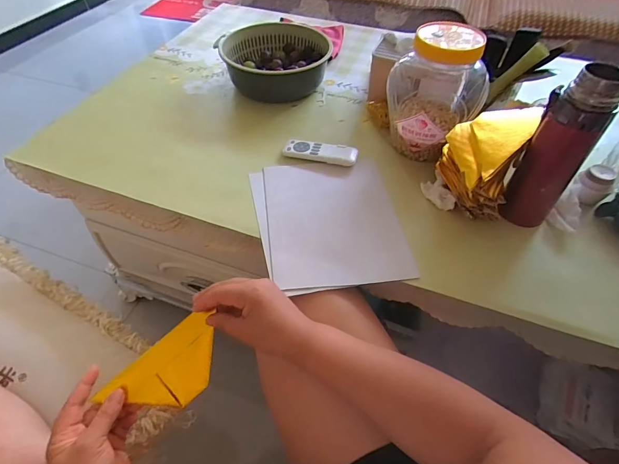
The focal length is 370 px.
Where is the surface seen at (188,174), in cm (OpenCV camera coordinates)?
(-20.2, -9.6, 61.0)

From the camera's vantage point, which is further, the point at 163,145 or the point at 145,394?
the point at 163,145

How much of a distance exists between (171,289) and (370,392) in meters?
0.61

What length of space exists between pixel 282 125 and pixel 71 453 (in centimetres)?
57.5

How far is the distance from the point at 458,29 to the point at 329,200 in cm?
30.4

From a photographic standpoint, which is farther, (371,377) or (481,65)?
(481,65)

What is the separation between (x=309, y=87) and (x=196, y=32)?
1.441ft

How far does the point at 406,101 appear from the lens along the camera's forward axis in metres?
0.66

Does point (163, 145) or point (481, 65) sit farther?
point (163, 145)

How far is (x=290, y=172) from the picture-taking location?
1.989ft

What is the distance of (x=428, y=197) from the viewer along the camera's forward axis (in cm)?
57.8

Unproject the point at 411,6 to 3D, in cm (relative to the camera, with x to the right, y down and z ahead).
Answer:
(36.0, -79.6, 129.1)

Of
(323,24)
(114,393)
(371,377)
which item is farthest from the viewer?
(323,24)

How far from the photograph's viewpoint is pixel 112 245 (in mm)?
812

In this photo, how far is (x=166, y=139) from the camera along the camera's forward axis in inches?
26.25

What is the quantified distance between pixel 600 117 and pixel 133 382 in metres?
0.62

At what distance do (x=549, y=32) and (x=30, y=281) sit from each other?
1.65m

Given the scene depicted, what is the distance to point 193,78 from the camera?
0.81 metres

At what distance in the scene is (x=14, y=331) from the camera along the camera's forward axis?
553 mm

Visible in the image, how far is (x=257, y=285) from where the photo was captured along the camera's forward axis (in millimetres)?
397

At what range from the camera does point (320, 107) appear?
2.439ft

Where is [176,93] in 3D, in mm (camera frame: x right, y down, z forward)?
(-278, -290, 766)

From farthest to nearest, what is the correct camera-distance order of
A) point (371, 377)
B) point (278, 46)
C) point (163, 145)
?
point (278, 46) > point (163, 145) > point (371, 377)
